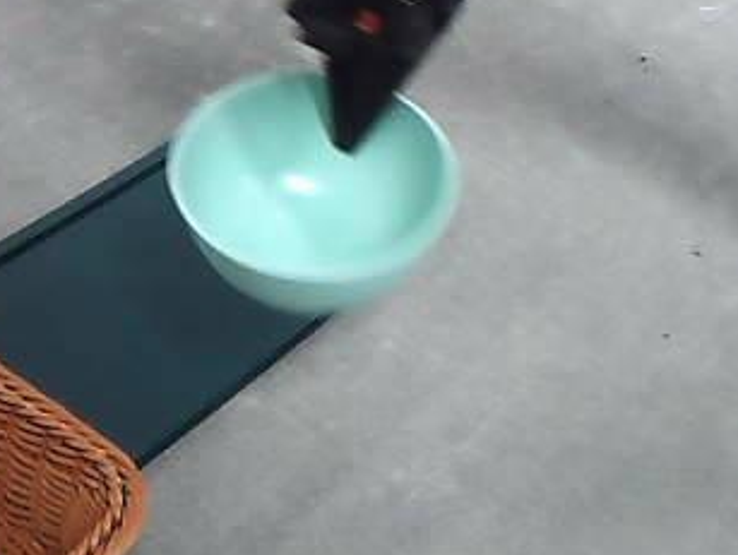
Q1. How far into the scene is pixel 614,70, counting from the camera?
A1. 77.8 cm

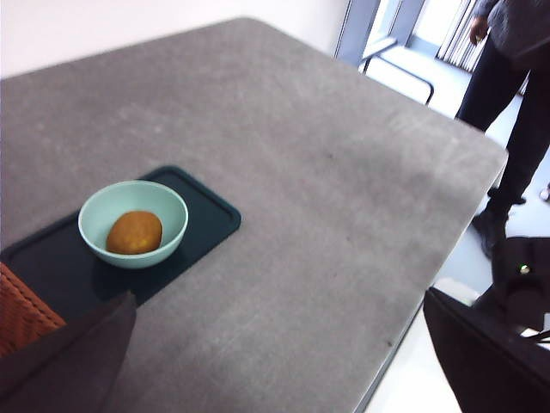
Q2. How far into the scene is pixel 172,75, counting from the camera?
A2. 82.1 cm

